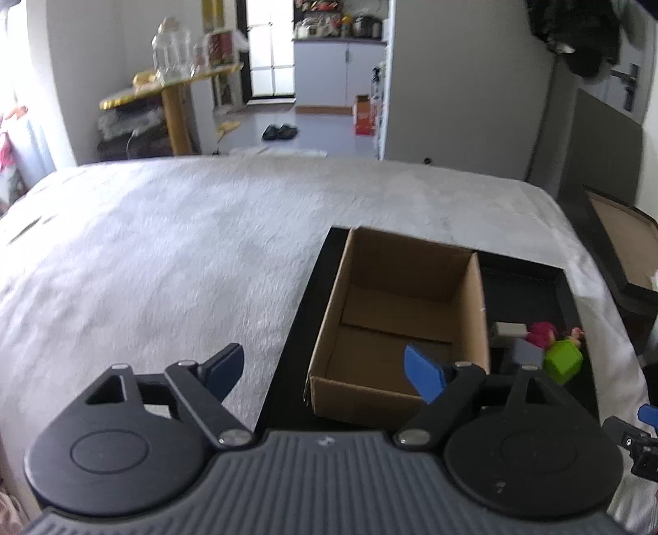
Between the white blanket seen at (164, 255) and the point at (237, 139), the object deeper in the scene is the point at (237, 139).
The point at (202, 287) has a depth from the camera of 42cm.
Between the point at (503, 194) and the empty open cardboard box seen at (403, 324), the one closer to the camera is the empty open cardboard box seen at (403, 324).
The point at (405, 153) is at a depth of 155cm.
